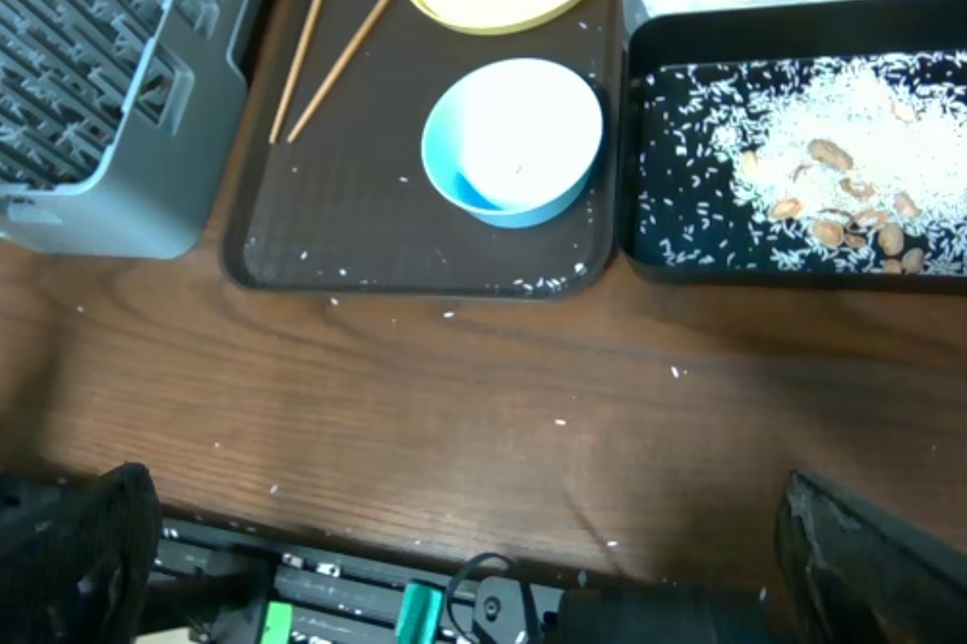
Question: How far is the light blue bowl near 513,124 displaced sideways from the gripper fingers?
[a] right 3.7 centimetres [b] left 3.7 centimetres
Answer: [a]

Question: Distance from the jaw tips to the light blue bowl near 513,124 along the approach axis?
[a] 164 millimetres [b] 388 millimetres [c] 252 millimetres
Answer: [b]

